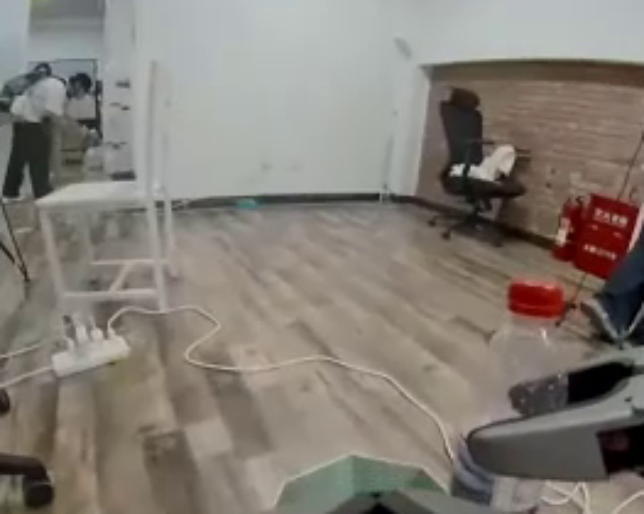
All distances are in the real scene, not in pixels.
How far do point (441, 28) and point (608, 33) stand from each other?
153.1 cm

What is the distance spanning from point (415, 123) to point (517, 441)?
3735mm

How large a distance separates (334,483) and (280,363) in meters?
0.665

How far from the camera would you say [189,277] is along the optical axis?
1607 millimetres

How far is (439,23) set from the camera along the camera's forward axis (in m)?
3.085

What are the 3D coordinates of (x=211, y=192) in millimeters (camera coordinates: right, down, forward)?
(-874, -524, 2933)

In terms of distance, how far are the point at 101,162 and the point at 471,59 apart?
3607mm

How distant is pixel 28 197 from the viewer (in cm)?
328.4

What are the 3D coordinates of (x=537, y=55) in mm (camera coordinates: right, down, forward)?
(1539, -1555, 2351)

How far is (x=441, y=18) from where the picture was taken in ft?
10.028

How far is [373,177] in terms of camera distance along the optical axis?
11.796 ft

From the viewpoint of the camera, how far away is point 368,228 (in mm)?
2610

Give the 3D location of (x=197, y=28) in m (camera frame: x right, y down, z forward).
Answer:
(-0.923, -1.674, 2.503)

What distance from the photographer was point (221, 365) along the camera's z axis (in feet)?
3.324

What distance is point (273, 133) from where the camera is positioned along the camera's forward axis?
9.898 feet

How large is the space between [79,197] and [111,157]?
242.8cm

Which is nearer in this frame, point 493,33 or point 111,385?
point 111,385

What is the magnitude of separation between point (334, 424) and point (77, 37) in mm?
5159

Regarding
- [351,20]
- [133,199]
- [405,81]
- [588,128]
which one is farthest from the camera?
[405,81]

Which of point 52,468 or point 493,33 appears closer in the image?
point 52,468

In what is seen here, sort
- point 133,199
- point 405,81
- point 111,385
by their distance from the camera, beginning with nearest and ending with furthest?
point 111,385 < point 133,199 < point 405,81

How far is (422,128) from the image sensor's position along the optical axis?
11.638ft

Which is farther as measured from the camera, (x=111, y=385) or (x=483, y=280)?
(x=483, y=280)
